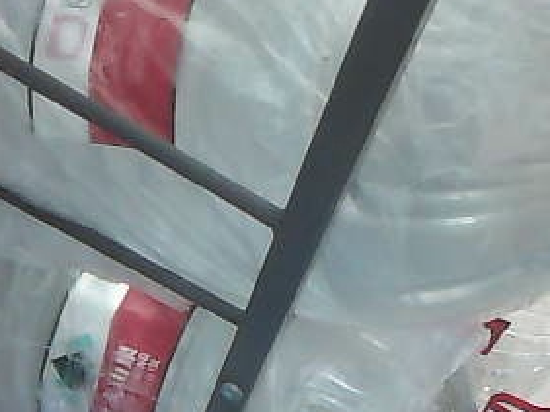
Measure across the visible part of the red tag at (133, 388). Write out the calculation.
Real size ≈ 4.9 cm
Opposite edges: (97, 378), (159, 396)
Size in the image = √((159 − 97)² + (396 − 378)²) = 65 px
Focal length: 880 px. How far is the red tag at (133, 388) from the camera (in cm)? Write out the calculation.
Distance = focal length × real size ÷ size in the image = 880 × 4.9 ÷ 65 = 66.3 cm
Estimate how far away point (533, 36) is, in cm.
41.8
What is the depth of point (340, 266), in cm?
43.6
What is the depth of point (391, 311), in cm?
45.2
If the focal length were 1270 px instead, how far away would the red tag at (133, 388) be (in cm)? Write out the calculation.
Distance = focal length × real size ÷ size in the image = 1270 × 4.9 ÷ 65 = 95.7 cm
